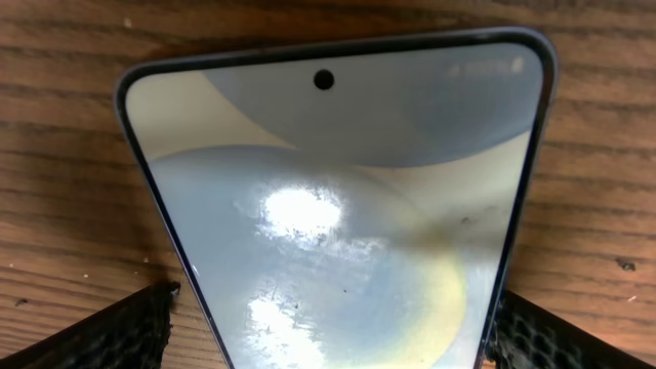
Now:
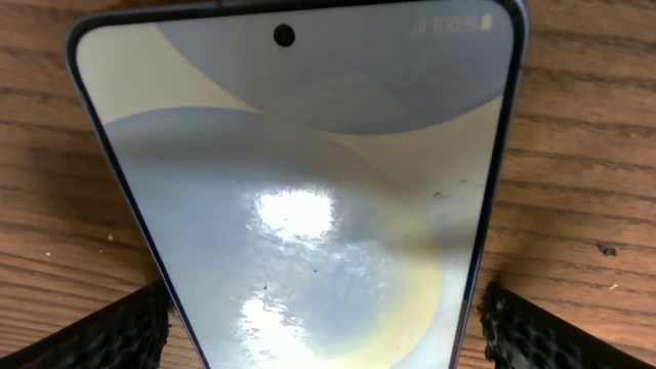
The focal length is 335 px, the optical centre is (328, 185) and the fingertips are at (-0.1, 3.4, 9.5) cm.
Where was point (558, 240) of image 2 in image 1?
[577, 256]
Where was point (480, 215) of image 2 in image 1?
[504, 235]
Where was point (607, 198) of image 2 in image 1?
[627, 217]
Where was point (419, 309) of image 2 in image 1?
[443, 320]
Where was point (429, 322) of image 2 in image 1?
[454, 335]
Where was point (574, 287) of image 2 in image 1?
[593, 299]
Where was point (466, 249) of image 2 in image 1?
[492, 267]
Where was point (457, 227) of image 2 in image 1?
[484, 246]
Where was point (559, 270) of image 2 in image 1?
[578, 283]
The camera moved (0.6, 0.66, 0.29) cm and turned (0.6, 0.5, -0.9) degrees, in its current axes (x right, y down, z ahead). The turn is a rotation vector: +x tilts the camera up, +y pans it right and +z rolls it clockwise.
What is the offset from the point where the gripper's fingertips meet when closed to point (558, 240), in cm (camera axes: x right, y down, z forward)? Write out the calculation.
Match in image 1: (577, 256)
Lens distortion: small
With the camera's turn undone = (577, 256) rotated by (-0.6, -0.5, 0.9) degrees = (572, 263)
Parallax in y = 263 - 240 = 23 px
Pixels from centre = 263 - 185 = 78 px
Depth = (focal length · move down - pixels from centre · move ahead) / parallax = (335 · 0.66 - 78 · 0.29) / 23 = (221.1 - 22.62) / 23 = 198.48 / 23 = 8.6 cm
Right of the camera = (x - centre x) · depth / focal length = (558 - 328) · 8.6 / 335 = 5.9 cm
Down from the camera = (y - centre y) · depth / focal length = (240 - 185) · 8.6 / 335 = 1.4 cm
From the fingertips = (right, down, depth) - fingertips = (5.9, 1.4, 8.6) - (-0.1, 3.4, 9.5) = (6.0, -2.0, -0.9) cm
Would the fingertips close on that exact spot? no
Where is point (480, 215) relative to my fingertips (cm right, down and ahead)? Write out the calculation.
Match in image 1: (504, 235)
Lens distortion: small
With the camera's turn undone = (504, 235) rotated by (-0.6, -0.5, 0.9) degrees = (500, 241)
Parallax in y = 241 - 215 = 26 px
Pixels from centre = 241 - 185 = 56 px
Depth = (focal length · move down - pixels from centre · move ahead) / parallax = (335 · 0.66 - 56 · 0.29) / 26 = (221.1 - 16.24) / 26 = 204.86 / 26 = 7.9 cm
Right of the camera = (x - centre x) · depth / focal length = (480 - 328) · 7.9 / 335 = 3.6 cm
Down from the camera = (y - centre y) · depth / focal length = (215 - 185) · 7.9 / 335 = 0.7 cm
From the fingertips = (right, down, depth) - fingertips = (3.6, 0.7, 7.9) - (-0.1, 3.4, 9.5) = (3.7, -2.7, -1.6) cm
Would the fingertips close on that exact spot? no
